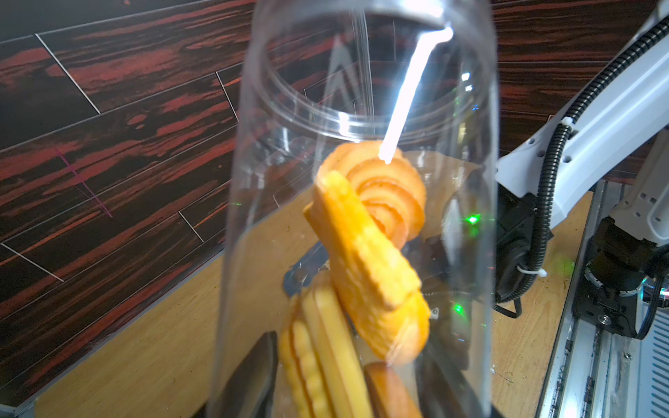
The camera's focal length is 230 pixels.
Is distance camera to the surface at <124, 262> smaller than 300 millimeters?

No

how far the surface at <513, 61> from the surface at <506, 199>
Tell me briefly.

566 millimeters or so.

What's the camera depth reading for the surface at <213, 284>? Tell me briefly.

Somewhere near 580 millimeters.

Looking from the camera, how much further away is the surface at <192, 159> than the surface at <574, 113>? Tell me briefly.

Something like 348 millimeters.

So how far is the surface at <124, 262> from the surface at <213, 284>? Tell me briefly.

I'd say 181 millimeters.

